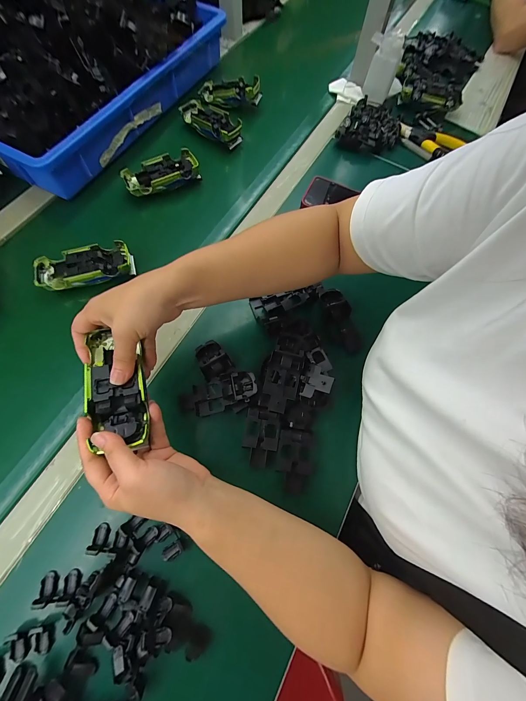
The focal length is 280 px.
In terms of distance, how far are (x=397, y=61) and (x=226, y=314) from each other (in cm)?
62.9

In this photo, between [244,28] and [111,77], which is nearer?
[111,77]

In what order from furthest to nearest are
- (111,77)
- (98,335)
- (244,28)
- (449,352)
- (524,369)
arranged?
1. (244,28)
2. (111,77)
3. (98,335)
4. (449,352)
5. (524,369)

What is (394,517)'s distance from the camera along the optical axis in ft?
0.813

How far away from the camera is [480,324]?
0.206 m

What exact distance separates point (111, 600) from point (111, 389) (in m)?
0.223

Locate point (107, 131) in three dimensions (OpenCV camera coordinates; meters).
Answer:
(-0.260, -0.366, 0.465)

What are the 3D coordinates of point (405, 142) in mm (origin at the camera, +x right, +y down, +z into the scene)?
(293, -427, 573)

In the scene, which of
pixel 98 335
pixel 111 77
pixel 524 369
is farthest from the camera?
pixel 111 77

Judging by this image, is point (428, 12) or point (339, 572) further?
point (428, 12)

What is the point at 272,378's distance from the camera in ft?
1.218

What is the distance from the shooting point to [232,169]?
0.594 metres

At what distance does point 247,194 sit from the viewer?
56.8 cm

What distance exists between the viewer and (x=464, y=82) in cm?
66.0

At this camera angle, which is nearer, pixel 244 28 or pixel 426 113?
pixel 426 113

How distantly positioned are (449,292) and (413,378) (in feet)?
0.257

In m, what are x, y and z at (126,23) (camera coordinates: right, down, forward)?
(-0.227, -0.544, 0.464)

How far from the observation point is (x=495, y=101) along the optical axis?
2.108 feet

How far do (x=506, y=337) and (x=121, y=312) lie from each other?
0.305 m

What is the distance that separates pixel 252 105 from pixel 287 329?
512mm

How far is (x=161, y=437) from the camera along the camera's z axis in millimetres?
289

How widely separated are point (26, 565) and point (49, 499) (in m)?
0.063

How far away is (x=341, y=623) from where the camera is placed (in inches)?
9.46
